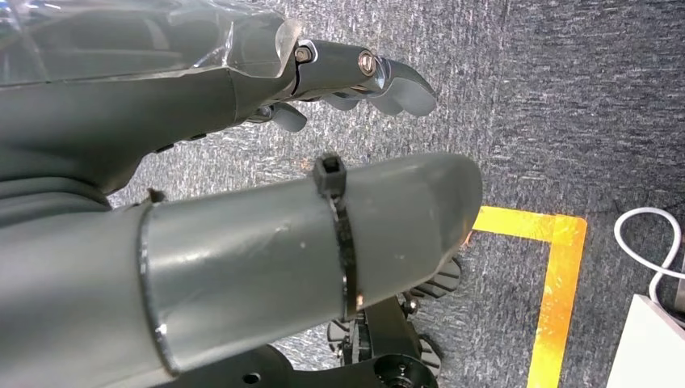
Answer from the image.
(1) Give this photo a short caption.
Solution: Robot hand above a grey carpet
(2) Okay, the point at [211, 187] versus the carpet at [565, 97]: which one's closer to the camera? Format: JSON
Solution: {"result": "carpet at [565, 97]"}
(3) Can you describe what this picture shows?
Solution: Dark grey robot parts, including a mechanical hand partly wrapped in clear plastic, reach over a grey carpet marked with yellow-orange tape, with a white cable at the right.
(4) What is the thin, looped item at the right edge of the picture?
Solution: A white cable
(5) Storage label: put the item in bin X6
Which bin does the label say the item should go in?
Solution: The label says it should go in bin X6.
